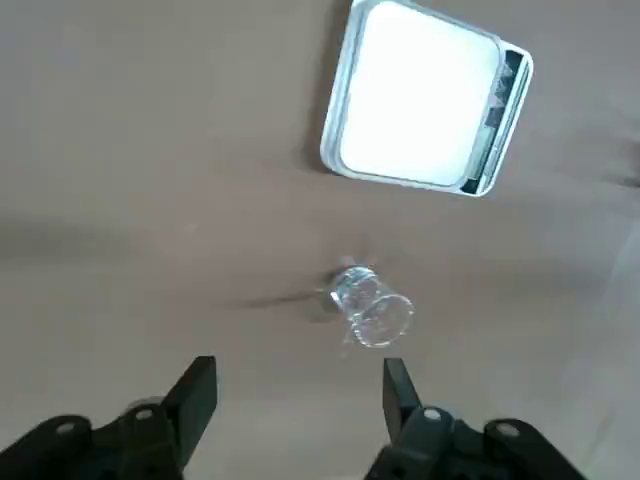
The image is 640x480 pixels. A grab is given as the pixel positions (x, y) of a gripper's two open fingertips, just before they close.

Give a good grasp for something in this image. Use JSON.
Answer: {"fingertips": [[346, 339], [401, 283]]}

